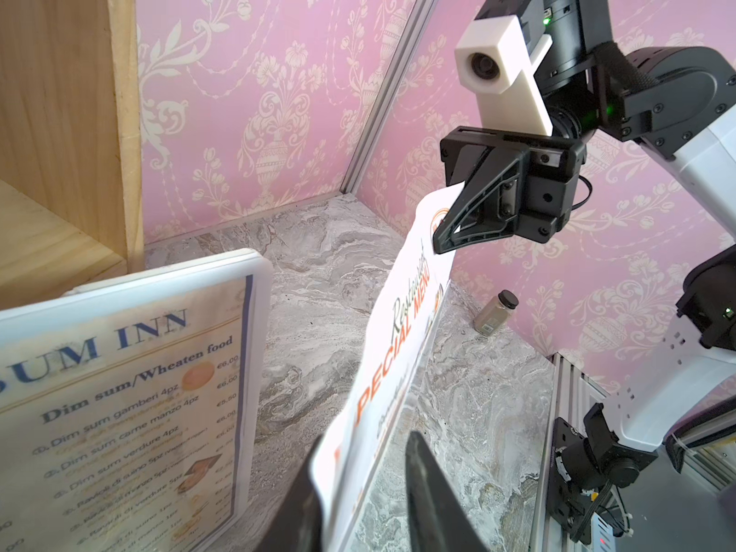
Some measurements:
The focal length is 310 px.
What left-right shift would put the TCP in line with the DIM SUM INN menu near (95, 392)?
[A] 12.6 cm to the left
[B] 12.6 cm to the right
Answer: A
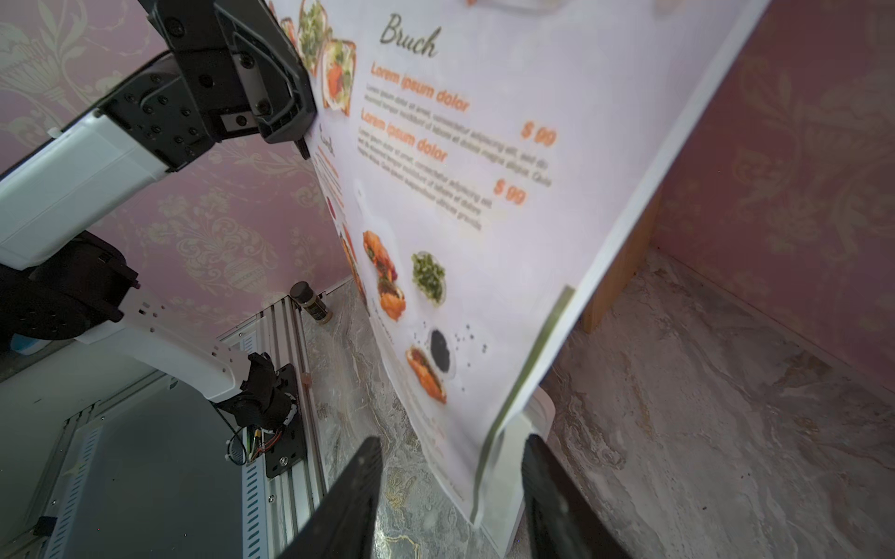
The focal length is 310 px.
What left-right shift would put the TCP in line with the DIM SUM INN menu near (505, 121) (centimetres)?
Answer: 1.1 cm to the right
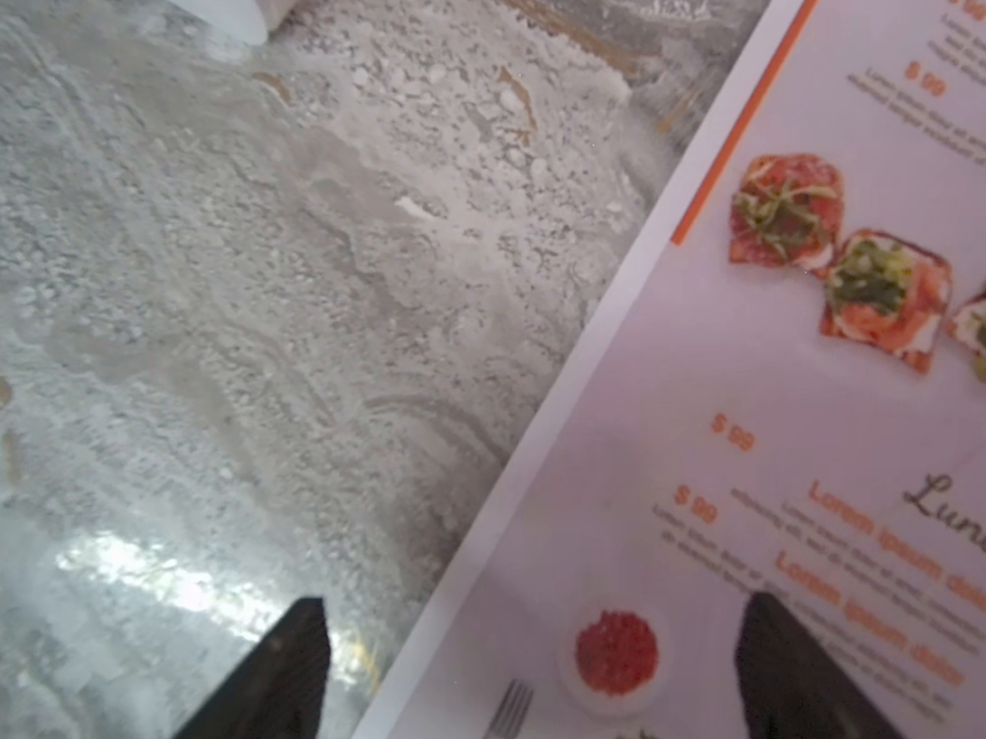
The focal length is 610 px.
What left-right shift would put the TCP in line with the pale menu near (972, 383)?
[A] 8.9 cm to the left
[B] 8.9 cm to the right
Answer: B
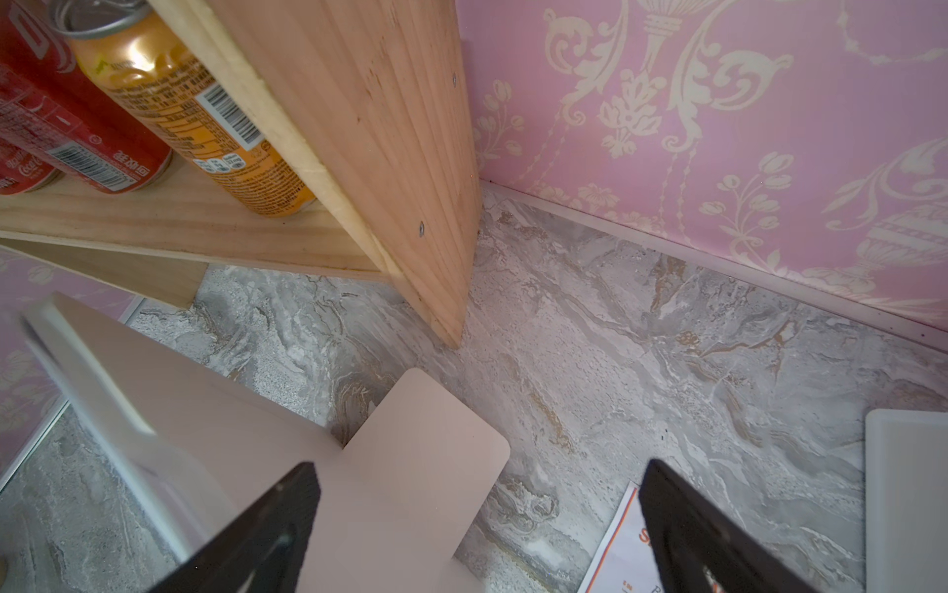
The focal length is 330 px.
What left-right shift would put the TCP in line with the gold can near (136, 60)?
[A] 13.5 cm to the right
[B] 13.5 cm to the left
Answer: B
